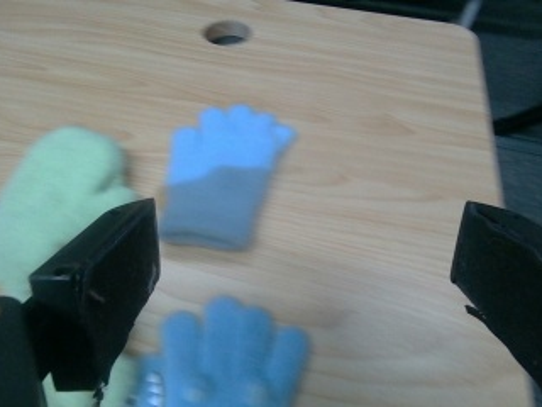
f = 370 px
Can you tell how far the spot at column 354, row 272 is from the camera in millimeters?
219
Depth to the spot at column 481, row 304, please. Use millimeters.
81
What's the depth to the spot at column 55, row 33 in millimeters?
370
